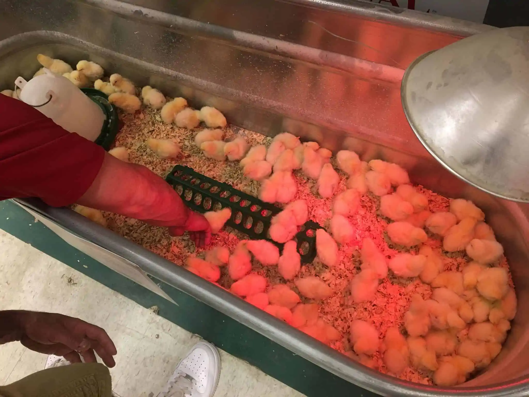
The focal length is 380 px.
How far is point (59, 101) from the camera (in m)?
1.476
